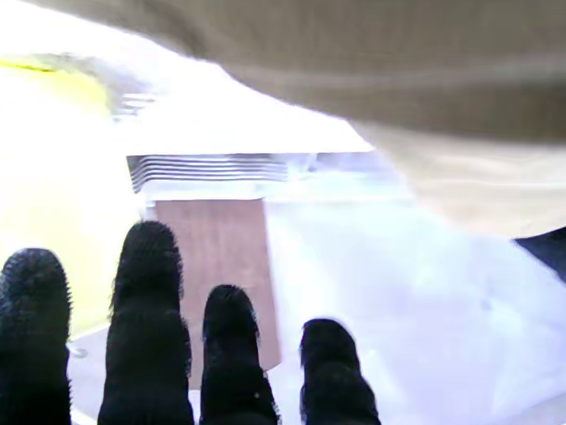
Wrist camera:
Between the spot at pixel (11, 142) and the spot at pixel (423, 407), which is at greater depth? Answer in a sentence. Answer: Between the spot at pixel (423, 407) and the spot at pixel (11, 142), the one that lies farther from the camera is the spot at pixel (423, 407).
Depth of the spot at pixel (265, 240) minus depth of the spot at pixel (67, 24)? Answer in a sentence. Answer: The depth of the spot at pixel (265, 240) exceeds that of the spot at pixel (67, 24) by 415 millimetres.
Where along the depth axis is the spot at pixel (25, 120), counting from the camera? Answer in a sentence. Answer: The spot at pixel (25, 120) lies at roughly 244 millimetres from the camera.
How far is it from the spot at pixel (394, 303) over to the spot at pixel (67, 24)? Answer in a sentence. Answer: The spot at pixel (394, 303) and the spot at pixel (67, 24) sit about 653 millimetres from each other.
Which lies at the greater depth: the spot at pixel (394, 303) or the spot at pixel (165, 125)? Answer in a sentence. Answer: In this photo, of the spot at pixel (394, 303) and the spot at pixel (165, 125), the more distant one is the spot at pixel (394, 303).
